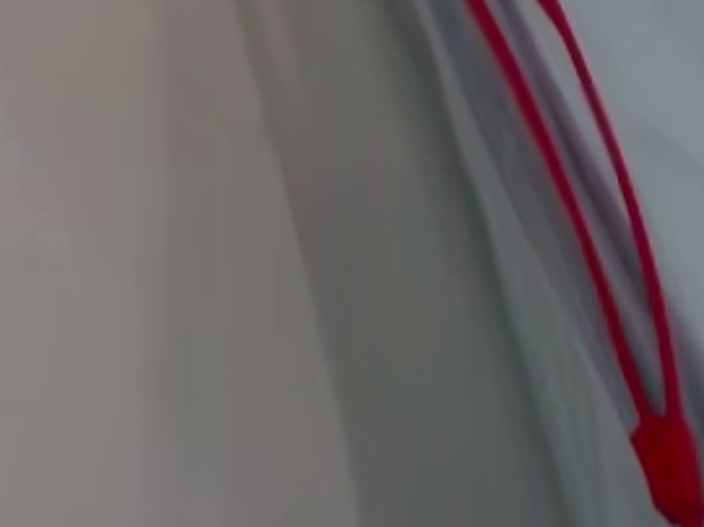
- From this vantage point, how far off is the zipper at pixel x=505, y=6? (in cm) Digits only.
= 34.0
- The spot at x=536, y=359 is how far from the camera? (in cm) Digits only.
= 30.1
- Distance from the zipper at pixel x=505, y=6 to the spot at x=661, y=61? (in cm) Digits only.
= 4.6
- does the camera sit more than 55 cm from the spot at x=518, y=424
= no
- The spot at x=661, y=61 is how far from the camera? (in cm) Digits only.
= 36.3
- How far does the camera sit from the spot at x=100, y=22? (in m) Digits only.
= 0.296
